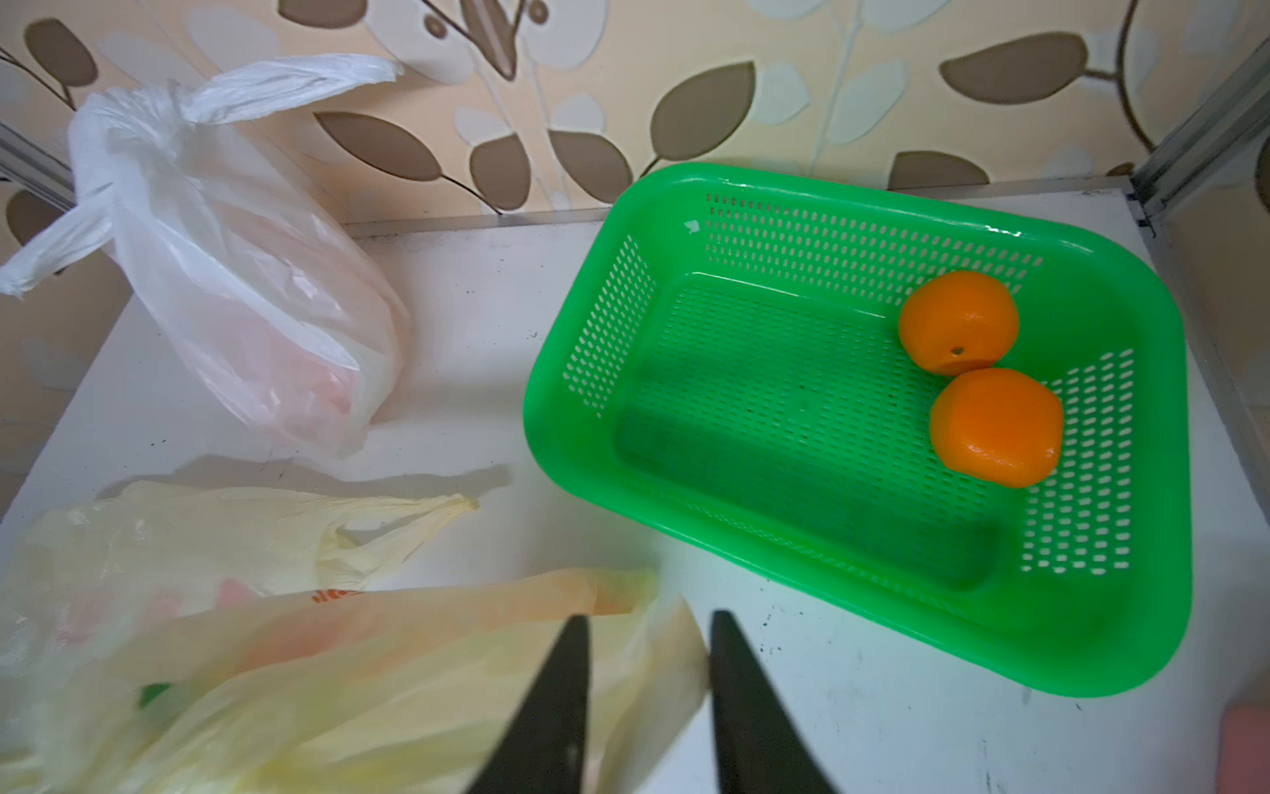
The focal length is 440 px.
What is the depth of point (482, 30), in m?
0.36
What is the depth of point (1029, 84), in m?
0.37
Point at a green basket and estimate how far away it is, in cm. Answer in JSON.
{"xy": [858, 206], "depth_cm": 33.3}
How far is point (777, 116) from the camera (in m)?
0.41
